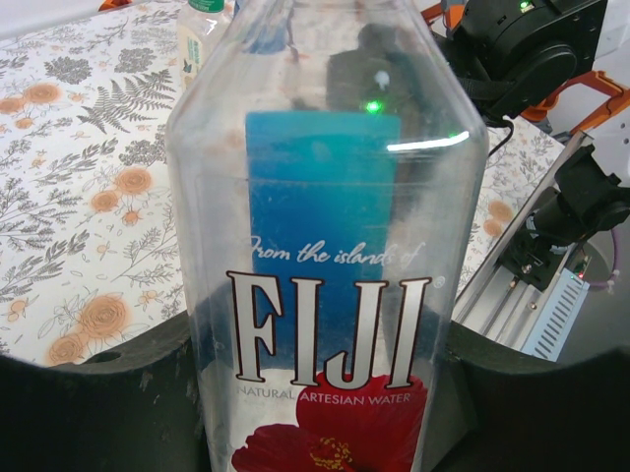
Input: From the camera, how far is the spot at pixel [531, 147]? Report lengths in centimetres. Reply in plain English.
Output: The distance between the camera and the spot at pixel [531, 147] comes out to 67.1 centimeters.
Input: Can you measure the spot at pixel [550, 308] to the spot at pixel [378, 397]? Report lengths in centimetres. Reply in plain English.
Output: The 3D distance between the spot at pixel [550, 308] and the spot at pixel [378, 397] comes to 52.2 centimeters.
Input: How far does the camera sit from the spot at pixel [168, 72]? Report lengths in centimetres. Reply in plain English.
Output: The spot at pixel [168, 72] sits 58.5 centimeters from the camera.
